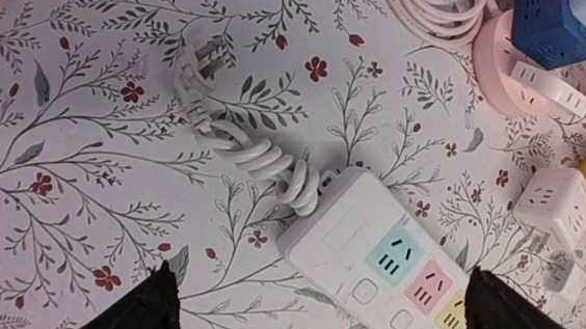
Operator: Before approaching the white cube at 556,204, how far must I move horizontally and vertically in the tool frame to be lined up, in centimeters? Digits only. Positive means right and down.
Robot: (19.8, 8.9)
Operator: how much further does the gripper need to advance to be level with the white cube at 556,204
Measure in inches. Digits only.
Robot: 5.1
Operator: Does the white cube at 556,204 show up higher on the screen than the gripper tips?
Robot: yes
